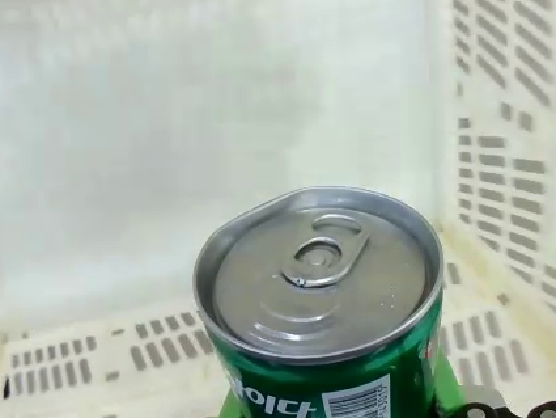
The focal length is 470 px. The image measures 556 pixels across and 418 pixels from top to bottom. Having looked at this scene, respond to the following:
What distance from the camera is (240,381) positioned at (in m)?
0.098

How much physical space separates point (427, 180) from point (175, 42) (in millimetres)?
198

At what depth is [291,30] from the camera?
27.6 cm

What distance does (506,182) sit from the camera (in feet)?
0.815

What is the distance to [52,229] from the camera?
0.304 metres

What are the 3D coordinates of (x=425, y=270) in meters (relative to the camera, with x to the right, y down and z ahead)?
(0.032, 0.013, 0.098)

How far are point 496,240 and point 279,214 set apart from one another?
20.7 cm

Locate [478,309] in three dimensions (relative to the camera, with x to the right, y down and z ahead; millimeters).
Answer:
(123, 61, 269)

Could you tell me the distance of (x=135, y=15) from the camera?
0.256 metres

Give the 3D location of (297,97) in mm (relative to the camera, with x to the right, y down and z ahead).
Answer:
(12, -71, 295)

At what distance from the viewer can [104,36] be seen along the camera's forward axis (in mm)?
258

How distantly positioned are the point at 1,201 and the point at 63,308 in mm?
95

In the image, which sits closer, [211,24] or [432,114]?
[211,24]

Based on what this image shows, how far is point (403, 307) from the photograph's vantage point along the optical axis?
3.60 inches

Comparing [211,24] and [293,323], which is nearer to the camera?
[293,323]

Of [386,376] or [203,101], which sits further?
[203,101]

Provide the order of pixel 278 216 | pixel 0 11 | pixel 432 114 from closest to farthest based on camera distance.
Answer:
pixel 278 216, pixel 0 11, pixel 432 114

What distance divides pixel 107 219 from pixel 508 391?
0.876ft

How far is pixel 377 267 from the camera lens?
10.0 centimetres

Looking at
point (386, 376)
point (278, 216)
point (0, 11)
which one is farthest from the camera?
point (0, 11)

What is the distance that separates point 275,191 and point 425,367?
0.753 feet

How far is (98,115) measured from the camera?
278mm

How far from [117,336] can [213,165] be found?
5.39 inches
